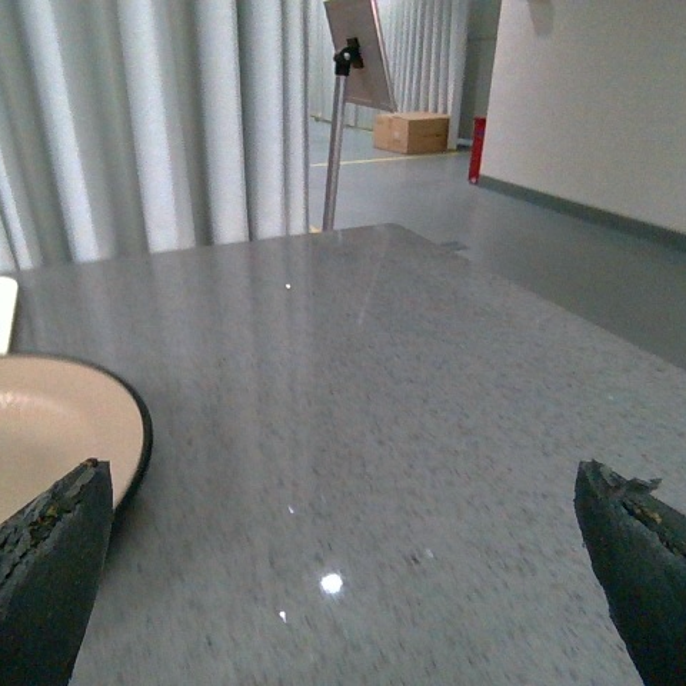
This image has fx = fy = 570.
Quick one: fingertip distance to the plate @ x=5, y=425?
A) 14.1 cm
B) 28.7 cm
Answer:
B) 28.7 cm
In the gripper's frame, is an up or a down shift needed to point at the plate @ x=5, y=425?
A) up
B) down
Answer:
B) down
